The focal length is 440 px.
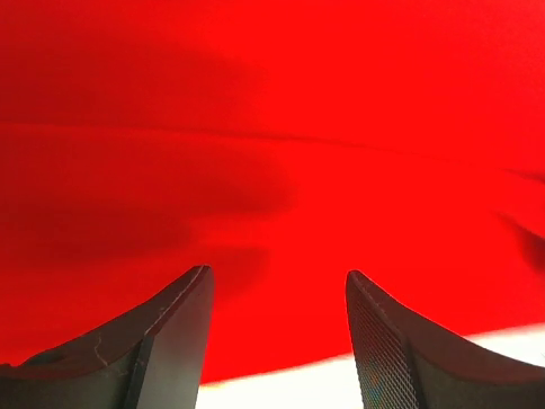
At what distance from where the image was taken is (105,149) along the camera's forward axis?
132 mm

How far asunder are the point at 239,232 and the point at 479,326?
0.17 metres

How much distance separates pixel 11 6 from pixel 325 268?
0.453ft

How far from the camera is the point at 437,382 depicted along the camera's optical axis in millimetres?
60

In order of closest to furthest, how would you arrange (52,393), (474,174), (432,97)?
(52,393) → (432,97) → (474,174)

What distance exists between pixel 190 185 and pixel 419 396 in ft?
0.33

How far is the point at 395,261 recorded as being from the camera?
0.20m

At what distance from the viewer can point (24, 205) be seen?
5.22 inches

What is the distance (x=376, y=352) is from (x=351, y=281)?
1.46 inches

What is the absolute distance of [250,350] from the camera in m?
0.20

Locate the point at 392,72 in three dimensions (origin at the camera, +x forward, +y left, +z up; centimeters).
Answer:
(15.0, -4.0, 4.4)

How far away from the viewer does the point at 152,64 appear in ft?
0.41

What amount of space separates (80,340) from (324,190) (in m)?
0.10

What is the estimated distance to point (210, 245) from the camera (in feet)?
0.53

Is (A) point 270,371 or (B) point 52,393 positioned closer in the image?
(B) point 52,393

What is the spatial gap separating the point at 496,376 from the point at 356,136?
10.9 cm

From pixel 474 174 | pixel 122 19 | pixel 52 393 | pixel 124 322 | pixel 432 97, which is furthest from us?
pixel 474 174

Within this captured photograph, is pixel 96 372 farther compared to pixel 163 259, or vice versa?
pixel 163 259

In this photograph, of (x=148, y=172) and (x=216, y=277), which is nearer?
(x=148, y=172)

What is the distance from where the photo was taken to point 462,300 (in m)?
0.23

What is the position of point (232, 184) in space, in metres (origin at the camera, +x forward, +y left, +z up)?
(0.152, 0.014, 0.007)

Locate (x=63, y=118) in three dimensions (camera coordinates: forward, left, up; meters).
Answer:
(0.124, 0.058, 0.024)

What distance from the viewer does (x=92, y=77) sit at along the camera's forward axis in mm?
121
